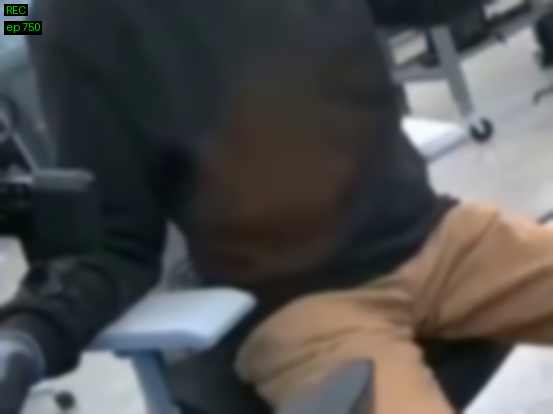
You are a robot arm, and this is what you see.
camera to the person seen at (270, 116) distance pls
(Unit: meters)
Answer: 0.8 metres
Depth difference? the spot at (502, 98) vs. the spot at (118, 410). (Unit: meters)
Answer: 1.7 metres
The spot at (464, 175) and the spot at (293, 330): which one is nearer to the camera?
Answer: The spot at (293, 330)
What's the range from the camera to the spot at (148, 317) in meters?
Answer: 0.8 metres
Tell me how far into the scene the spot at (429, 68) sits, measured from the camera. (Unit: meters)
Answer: 3.7 metres
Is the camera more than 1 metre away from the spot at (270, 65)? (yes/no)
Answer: No
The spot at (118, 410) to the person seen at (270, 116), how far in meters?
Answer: 2.0 metres
